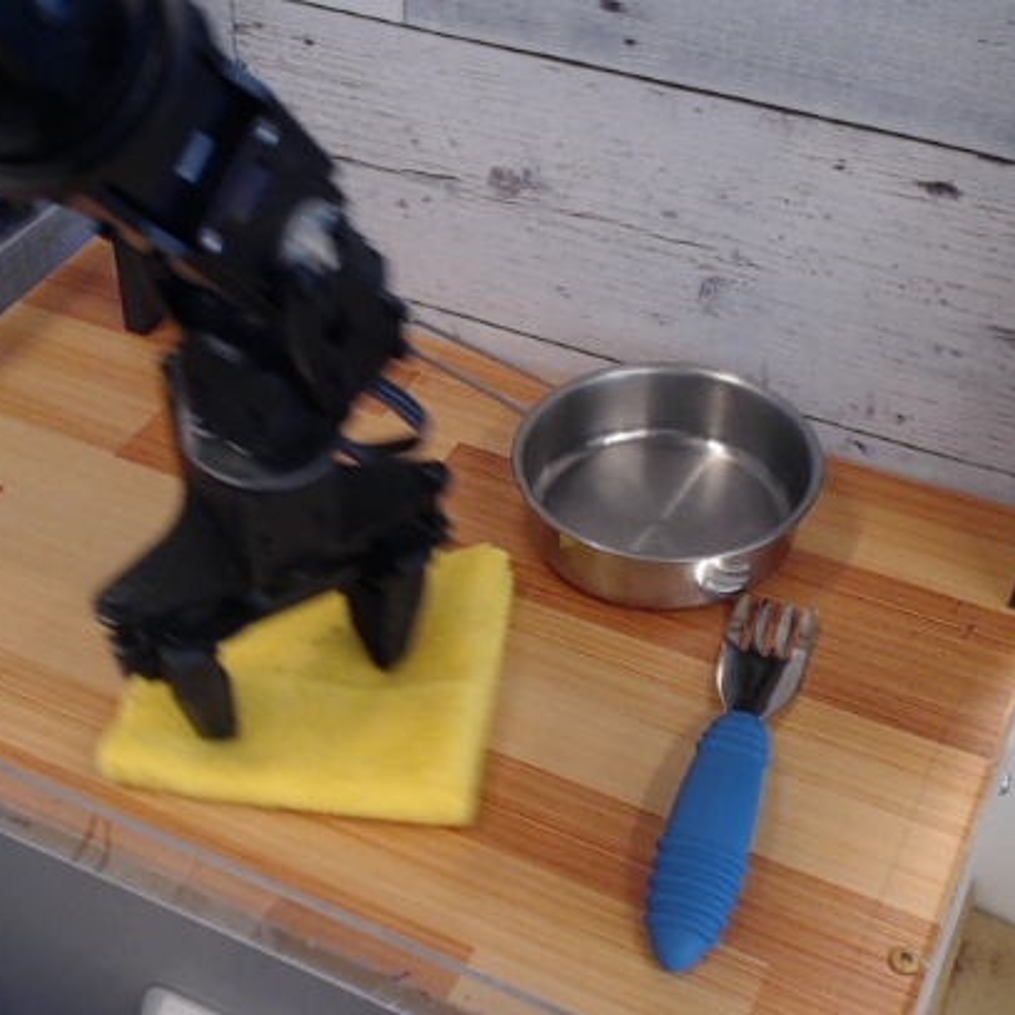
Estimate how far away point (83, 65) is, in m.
0.231
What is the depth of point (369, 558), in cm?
42.9
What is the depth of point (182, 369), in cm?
38.3
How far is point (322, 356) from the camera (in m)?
0.336
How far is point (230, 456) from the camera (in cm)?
36.3
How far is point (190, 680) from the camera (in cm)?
41.1
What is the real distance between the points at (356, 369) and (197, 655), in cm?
9.7
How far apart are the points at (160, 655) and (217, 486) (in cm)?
5.6
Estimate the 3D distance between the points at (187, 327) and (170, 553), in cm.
7.9
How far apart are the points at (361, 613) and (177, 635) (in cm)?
7.7
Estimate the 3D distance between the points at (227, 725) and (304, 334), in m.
0.153
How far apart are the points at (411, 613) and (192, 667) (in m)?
0.069
